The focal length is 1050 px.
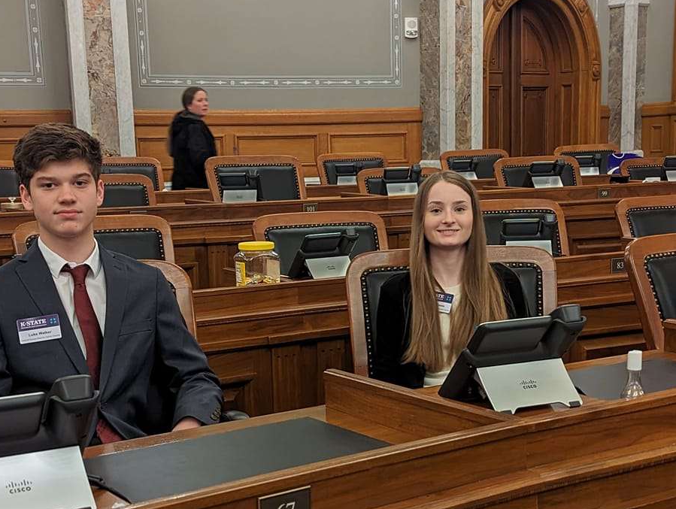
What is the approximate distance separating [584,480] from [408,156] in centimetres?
843

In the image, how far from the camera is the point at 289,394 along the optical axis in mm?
3014

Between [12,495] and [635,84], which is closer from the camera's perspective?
[12,495]

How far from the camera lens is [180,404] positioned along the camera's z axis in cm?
216

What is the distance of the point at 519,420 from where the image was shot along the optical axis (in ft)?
4.70

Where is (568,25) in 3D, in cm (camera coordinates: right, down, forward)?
(237, -233, 1115)

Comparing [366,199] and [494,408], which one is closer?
[494,408]

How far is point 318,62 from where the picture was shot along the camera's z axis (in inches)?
367

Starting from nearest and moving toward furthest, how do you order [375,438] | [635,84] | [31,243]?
1. [375,438]
2. [31,243]
3. [635,84]

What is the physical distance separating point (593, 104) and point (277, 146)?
3826mm

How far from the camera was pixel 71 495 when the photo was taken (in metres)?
1.11

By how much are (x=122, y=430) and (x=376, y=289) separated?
0.72 m

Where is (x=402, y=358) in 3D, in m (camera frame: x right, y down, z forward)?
(0.15, 0.25, 2.47)

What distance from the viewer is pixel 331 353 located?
10.1 feet

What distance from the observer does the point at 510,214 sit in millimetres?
3672

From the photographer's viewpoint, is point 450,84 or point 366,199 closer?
point 366,199

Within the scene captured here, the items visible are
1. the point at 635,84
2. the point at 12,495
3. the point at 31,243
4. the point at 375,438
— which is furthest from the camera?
the point at 635,84

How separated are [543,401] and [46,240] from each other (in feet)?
3.70

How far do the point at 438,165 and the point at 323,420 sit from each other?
22.2 feet

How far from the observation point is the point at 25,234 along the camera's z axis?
277 cm

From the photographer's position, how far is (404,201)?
5550 mm

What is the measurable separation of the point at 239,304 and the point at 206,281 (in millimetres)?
1528

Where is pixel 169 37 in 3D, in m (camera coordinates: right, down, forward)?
(-1.37, -1.74, 8.75)
